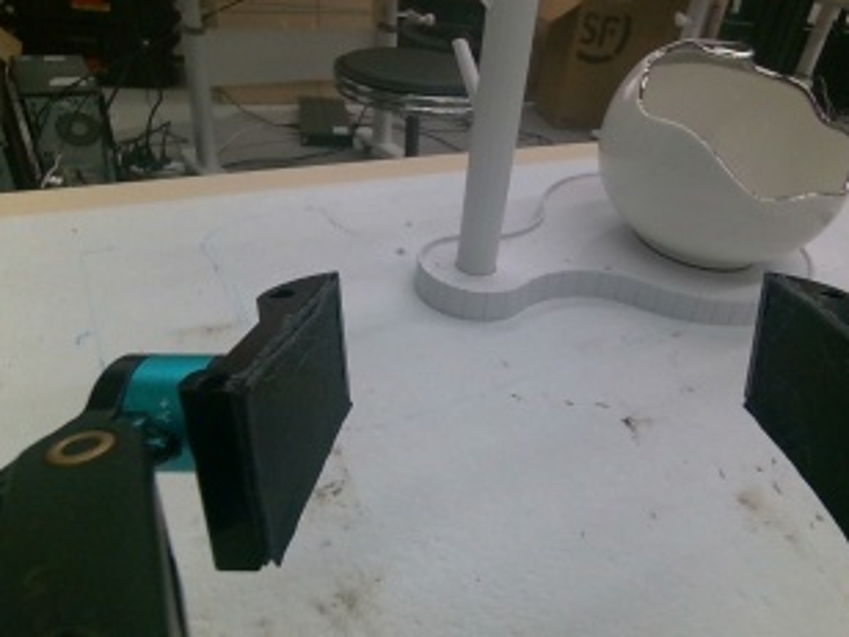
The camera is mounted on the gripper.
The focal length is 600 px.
Which is closest to the camera between the white egg-shaped bowl at [773, 175] and the white post at [511, 20]?
The white post is in front.

I'd like to know the width of the white egg-shaped bowl at [773, 175]. Use metres.
0.126 m wide.

In three-dimensional space, how far apart are the white post at [511, 20] and the white egg-shaped bowl at [773, 175]? Use metres.
0.206 m

